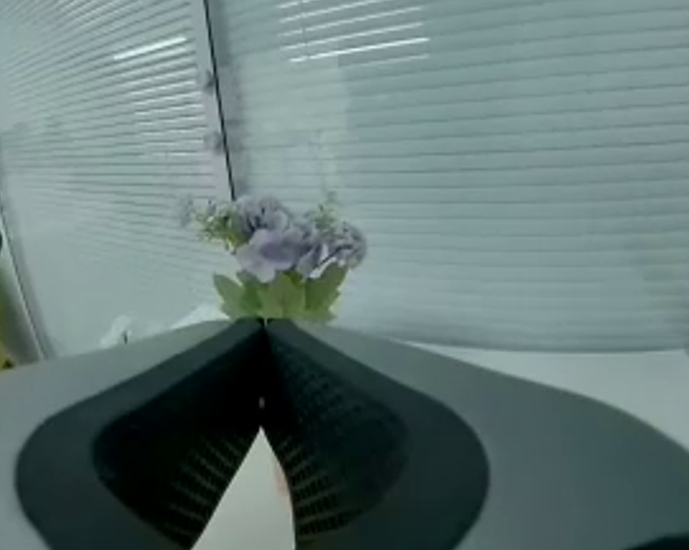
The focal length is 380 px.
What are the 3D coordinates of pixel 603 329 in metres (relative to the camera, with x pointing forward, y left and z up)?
(0.529, -0.362, -0.095)

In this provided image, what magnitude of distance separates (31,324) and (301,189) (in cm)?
141.9

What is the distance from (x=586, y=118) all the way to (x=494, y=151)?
0.122 metres

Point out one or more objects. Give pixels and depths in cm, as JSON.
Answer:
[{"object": "flowers", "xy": [278, 240], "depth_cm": 31.9}]

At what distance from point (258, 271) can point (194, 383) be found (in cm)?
23.9

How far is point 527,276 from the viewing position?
535mm

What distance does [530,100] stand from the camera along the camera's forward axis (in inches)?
17.09

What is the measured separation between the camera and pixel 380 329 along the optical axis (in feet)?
2.163

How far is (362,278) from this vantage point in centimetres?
63.3

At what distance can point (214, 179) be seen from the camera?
2.095ft

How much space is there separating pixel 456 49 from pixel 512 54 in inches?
2.80

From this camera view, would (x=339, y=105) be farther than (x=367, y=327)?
No

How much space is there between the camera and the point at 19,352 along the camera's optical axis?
1.501 m

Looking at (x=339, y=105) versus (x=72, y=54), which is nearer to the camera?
(x=339, y=105)

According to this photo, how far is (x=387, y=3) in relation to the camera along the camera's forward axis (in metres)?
0.429

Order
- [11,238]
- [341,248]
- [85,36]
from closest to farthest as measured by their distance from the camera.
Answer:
[341,248] < [85,36] < [11,238]

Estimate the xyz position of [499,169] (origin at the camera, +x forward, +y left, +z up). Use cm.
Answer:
(48.6, -20.6, 12.7)

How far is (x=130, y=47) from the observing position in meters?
0.577
